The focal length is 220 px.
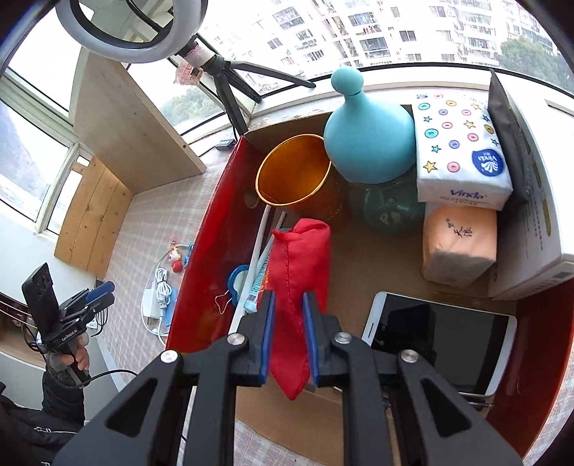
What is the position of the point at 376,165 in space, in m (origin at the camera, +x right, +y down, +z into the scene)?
(0.051, -0.043, 0.116)

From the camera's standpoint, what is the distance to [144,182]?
0.60 metres

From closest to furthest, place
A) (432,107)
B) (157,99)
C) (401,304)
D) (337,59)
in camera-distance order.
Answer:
1. (432,107)
2. (401,304)
3. (337,59)
4. (157,99)

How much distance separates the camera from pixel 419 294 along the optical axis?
160mm

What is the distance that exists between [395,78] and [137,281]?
0.68m

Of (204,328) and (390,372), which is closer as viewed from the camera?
(390,372)

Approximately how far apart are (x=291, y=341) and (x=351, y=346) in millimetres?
64

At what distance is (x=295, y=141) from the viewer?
191mm

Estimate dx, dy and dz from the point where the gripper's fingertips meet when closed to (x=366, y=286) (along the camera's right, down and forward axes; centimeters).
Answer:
(7.1, 0.7, 6.0)

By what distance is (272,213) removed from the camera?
0.891 ft

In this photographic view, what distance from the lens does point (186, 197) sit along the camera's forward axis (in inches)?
17.30

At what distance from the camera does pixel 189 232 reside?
380mm

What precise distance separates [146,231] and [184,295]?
1.440ft

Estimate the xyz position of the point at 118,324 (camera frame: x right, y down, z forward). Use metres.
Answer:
(-0.484, 0.244, 0.456)

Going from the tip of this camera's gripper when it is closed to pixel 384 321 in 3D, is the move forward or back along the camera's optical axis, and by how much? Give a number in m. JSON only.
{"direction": "forward", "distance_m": 0.032}

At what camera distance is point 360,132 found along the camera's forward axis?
0.11 meters

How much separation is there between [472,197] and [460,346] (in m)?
0.12

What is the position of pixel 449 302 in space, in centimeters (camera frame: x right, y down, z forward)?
(13.5, 5.3, 14.2)

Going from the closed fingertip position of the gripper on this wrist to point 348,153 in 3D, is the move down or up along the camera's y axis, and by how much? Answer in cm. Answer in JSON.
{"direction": "up", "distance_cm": 8.7}

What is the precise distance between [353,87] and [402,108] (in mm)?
40

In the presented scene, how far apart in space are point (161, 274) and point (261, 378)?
0.37m

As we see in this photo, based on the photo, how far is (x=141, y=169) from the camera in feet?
1.72

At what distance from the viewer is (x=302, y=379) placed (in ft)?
0.41

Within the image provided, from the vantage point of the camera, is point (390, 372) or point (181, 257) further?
point (181, 257)

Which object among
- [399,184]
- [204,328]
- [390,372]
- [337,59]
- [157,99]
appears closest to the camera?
[390,372]

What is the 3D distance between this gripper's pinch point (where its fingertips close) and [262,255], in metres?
0.12

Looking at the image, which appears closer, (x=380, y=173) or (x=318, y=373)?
(x=318, y=373)
